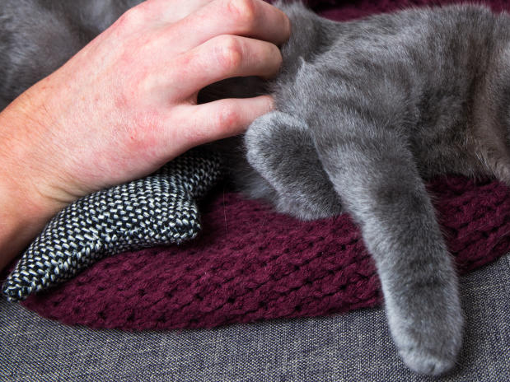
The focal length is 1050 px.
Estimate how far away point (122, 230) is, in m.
0.521
